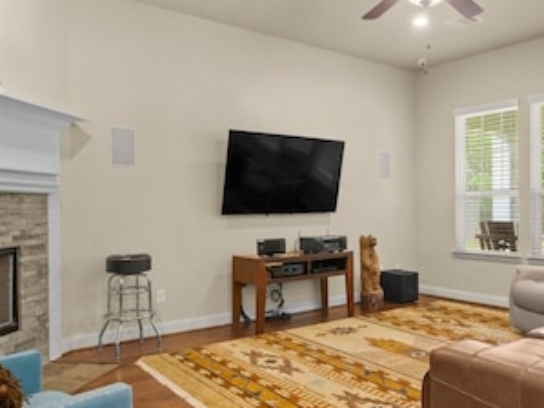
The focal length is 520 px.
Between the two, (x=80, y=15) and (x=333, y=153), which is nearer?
(x=80, y=15)

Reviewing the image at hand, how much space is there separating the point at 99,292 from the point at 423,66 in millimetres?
4491

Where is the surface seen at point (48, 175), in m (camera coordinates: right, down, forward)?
(-1.62, -0.21, 4.17)

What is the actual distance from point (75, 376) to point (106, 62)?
2.55m

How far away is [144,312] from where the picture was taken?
4.70m

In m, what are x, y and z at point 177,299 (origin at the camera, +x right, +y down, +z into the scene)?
(-0.83, 0.89, 4.96)

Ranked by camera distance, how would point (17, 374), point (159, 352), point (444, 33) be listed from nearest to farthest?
point (17, 374), point (159, 352), point (444, 33)

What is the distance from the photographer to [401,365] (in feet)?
11.5

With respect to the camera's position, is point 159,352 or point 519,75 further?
point 519,75

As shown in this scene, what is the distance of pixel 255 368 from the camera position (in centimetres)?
361

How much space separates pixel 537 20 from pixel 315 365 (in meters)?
3.82

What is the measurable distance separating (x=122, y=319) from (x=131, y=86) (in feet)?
6.64

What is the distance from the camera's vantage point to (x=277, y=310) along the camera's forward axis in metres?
5.35

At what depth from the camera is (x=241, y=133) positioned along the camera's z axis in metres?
5.07

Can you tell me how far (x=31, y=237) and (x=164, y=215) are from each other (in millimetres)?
1160

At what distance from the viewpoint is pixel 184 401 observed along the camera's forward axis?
10.2 ft

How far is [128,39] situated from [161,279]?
6.99ft

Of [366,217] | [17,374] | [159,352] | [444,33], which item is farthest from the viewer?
[366,217]

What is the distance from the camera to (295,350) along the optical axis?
401cm

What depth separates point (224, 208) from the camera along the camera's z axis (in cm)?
517

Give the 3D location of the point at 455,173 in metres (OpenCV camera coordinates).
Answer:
(2.29, -0.37, 6.12)

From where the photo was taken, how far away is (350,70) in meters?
6.07
